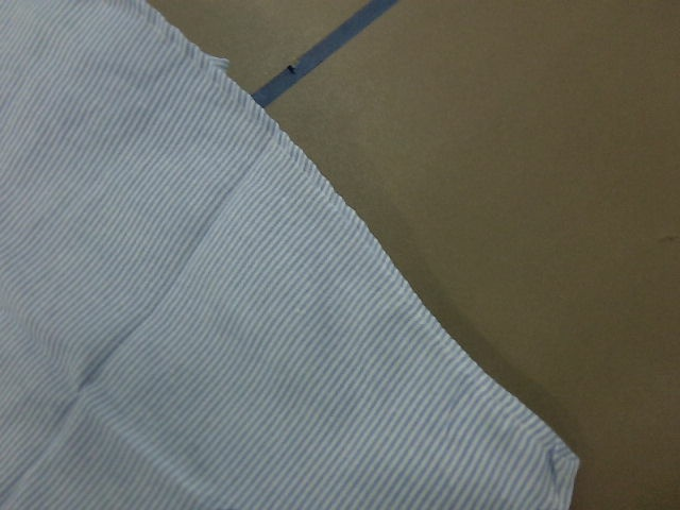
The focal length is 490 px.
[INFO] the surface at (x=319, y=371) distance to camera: 0.181 m
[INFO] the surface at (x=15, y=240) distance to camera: 0.215 m
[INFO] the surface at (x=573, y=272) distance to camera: 0.182 m
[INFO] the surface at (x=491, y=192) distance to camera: 0.196 m
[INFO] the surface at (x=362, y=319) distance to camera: 0.184 m
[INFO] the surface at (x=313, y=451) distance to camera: 0.173 m
